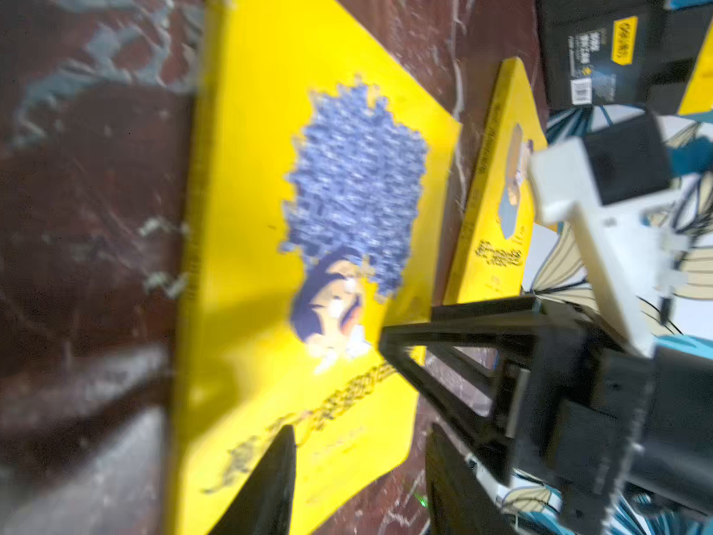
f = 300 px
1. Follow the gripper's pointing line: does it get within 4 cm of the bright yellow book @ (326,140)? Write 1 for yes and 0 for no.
0
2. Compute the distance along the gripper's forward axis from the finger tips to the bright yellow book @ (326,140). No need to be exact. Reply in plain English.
The bright yellow book @ (326,140) lies ahead of the gripper tips, along the gripper axis, by 6 cm.
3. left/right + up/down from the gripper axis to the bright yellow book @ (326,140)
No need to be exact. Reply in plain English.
The sideways and vertical offset from the gripper's axis to the bright yellow book @ (326,140) is 1 cm to the left and 8 cm up.
